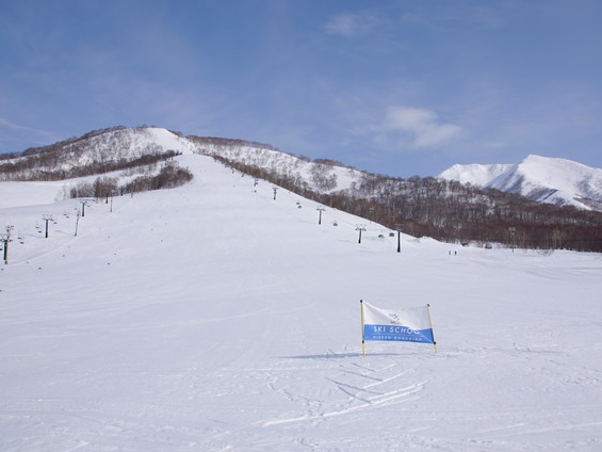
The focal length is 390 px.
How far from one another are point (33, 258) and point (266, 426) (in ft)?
184

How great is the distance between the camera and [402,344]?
13.6m

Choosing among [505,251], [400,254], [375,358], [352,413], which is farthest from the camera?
[505,251]

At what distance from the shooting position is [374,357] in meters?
11.6

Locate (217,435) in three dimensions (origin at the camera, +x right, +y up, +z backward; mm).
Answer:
(-1291, -3332, -6266)

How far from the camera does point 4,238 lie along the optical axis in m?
61.7

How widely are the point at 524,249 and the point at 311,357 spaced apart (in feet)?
258

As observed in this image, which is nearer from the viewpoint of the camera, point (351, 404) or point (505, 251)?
point (351, 404)

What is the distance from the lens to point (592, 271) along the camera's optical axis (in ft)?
131

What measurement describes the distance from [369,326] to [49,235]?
68215 mm

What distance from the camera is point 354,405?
747 cm

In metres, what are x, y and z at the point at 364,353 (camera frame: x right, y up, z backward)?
(2.00, -3.91, -11.89)

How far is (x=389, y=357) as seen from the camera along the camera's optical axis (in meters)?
11.5

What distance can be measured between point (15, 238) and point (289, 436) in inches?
2797

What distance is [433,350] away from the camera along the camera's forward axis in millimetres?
12178

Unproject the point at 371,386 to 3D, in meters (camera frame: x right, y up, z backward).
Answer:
(1.61, -3.60, -8.66)

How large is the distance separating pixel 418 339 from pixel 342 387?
382 centimetres

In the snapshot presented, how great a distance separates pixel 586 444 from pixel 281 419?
468cm

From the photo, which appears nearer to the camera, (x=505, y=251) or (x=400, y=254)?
(x=400, y=254)

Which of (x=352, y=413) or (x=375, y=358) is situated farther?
(x=375, y=358)

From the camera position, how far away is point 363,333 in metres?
11.8

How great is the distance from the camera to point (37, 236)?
64.9 metres

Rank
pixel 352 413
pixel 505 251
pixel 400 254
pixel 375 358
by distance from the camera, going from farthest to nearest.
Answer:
pixel 505 251, pixel 400 254, pixel 375 358, pixel 352 413
